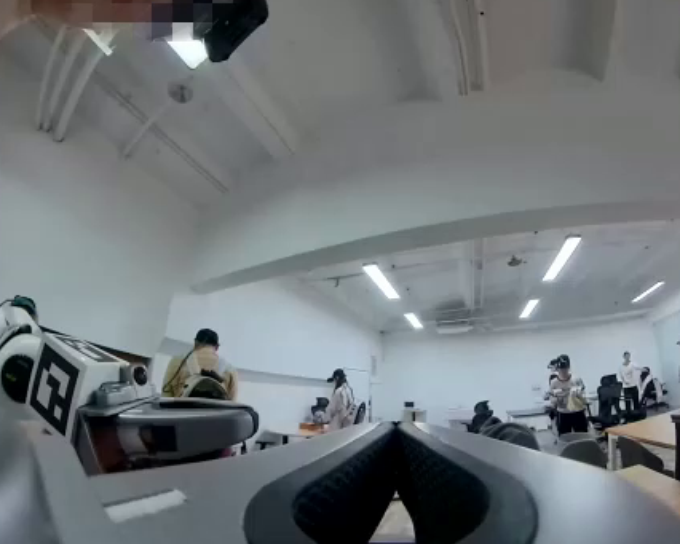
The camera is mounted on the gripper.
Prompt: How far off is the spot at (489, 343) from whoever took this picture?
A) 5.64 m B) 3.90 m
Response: A)

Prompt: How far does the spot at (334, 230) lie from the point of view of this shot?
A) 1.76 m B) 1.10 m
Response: A)

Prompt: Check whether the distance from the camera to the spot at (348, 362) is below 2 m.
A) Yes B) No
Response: B)

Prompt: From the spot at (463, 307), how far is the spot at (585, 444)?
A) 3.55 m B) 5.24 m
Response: B)

